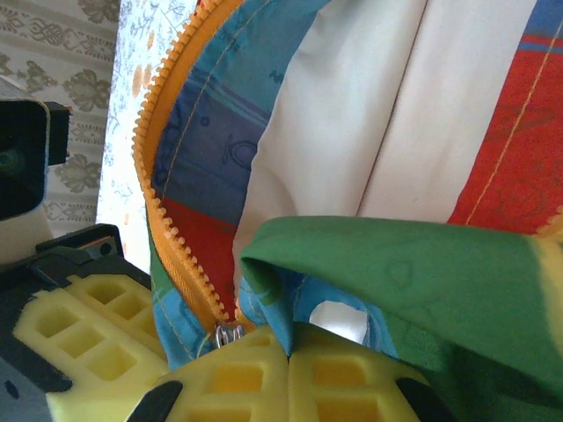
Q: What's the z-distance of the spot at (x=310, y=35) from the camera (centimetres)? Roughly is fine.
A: It's roughly 17 centimetres from the lens.
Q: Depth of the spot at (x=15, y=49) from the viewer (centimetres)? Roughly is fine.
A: The camera is 50 centimetres from the spot at (x=15, y=49).
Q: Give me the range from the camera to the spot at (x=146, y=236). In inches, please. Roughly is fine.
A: The spot at (x=146, y=236) sits about 14 inches away.
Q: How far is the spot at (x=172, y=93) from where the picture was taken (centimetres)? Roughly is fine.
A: About 15 centimetres from the camera.
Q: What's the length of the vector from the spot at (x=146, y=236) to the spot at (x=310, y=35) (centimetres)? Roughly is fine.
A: Looks like 26 centimetres.
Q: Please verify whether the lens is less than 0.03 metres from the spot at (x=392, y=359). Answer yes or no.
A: no
